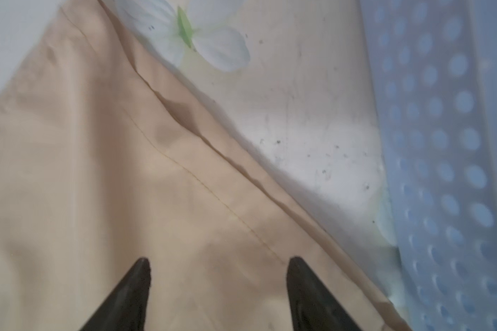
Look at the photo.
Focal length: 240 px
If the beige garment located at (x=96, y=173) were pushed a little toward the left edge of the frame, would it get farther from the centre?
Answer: Yes
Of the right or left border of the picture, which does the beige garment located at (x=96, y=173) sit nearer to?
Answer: Left
